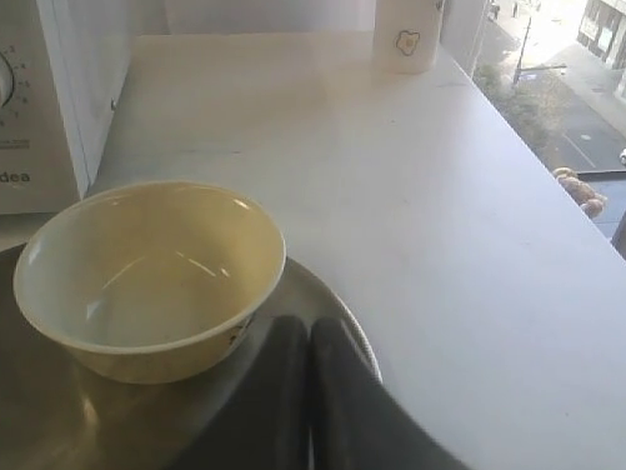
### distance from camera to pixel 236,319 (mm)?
The depth is 274 mm.

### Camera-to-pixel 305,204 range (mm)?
Maybe 444 mm.

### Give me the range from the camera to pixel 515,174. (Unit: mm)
I'd say 483 mm.

